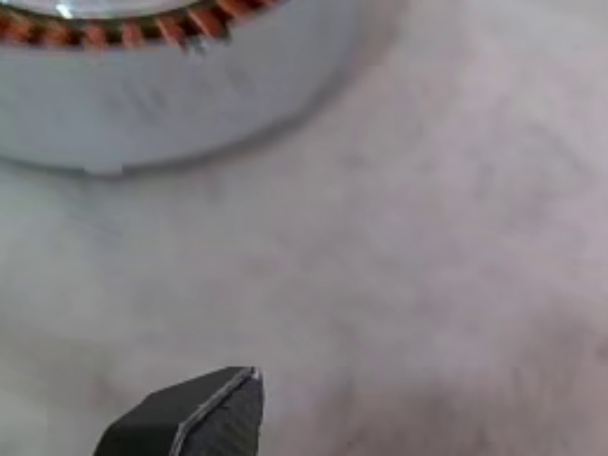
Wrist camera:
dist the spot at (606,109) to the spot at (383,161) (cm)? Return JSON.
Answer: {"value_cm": 4.6}
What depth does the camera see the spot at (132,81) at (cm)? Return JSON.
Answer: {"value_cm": 14.1}
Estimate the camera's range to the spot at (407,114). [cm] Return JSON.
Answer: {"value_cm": 17.2}
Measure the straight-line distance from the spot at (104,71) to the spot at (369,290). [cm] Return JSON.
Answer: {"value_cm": 5.1}
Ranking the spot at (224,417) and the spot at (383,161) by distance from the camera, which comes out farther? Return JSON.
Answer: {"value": "spot at (383,161)"}
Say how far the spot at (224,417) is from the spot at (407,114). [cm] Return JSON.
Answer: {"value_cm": 9.5}
